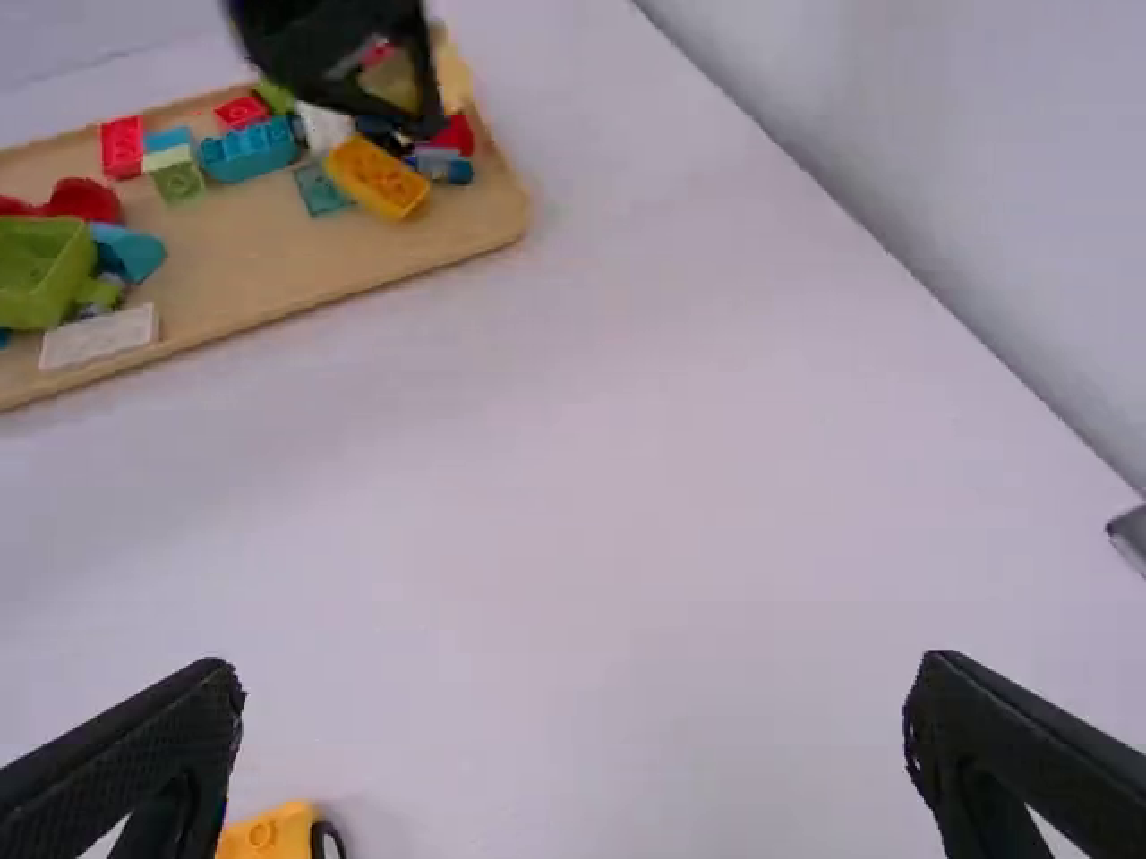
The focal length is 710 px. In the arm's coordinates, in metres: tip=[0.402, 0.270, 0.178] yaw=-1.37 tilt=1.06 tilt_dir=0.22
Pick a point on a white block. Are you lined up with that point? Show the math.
White block: pixel (74, 344)
Going straight down, the gripper lands at: (611, 842)
Offset right in the image ≈ -0.309 m
Offset up in the image ≈ 0.257 m
Image right, in the arm's axes = (cos(yaw), sin(yaw)) = (cos(-1.37), sin(-1.37)) = (0.199, -0.980)
Image up, in the arm's axes = (-sin(yaw), cos(yaw)) = (0.980, 0.199)
Move = offset right × image right + offset up × image up = -0.309 × (0.199, -0.980) + 0.257 × (0.980, 0.199) = (0.190, 0.354) m
Target = tip + move = (0.402, 0.270) + (0.190, 0.354) = (0.592, 0.624) m
Distance to move = √(0.190² + 0.354²) = 0.402 m
Lined up (within 0.02 m)? 0.402 ≥ 0.02, so no
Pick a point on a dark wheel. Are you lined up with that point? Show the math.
Dark wheel: pixel (319, 833)
Going straight down, the gripper lands at: (611, 842)
Offset right in the image ≈ -0.110 m
Offset up in the image ≈ 0.003 m
Image right, in the arm's axes = (cos(yaw), sin(yaw)) = (cos(-1.37), sin(-1.37)) = (0.199, -0.980)
Image up, in the arm's axes = (-sin(yaw), cos(yaw)) = (0.980, 0.199)
Move = offset right × image right + offset up × image up = -0.110 × (0.199, -0.980) + 0.003 × (0.980, 0.199) = (-0.019, 0.108) m
Target = tip + move = (0.402, 0.270) + (-0.019, 0.108) = (0.383, 0.378) m
Distance to move = √((-0.019)² + 0.108²) = 0.110 m
Lined up (within 0.02 m)? 0.110 ≥ 0.02, so no
